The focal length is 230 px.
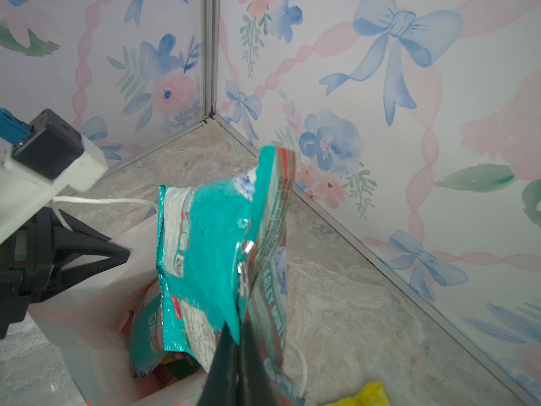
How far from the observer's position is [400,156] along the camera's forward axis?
46.2 cm

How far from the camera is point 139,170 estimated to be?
1.814ft

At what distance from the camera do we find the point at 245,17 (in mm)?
509

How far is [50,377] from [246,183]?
50.2 cm

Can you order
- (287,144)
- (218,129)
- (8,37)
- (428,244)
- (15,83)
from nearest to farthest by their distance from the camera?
(8,37) < (15,83) < (428,244) < (287,144) < (218,129)

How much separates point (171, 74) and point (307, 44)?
0.353m

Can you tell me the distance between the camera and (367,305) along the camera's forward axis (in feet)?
1.730

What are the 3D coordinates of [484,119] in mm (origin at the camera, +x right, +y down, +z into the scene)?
(295, -110, 368)

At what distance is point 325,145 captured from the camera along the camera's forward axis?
1.813 ft

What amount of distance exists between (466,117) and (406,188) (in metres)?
0.142

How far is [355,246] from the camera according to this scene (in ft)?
2.008

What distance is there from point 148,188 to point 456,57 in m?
0.605

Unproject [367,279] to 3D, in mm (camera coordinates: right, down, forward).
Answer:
(216, 164, 559)

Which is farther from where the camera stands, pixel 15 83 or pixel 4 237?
pixel 15 83

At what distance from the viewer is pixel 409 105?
413 mm

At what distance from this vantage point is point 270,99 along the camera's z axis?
58.2 centimetres

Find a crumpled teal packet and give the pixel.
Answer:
(205, 253)

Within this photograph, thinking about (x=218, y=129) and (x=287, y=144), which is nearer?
(x=287, y=144)
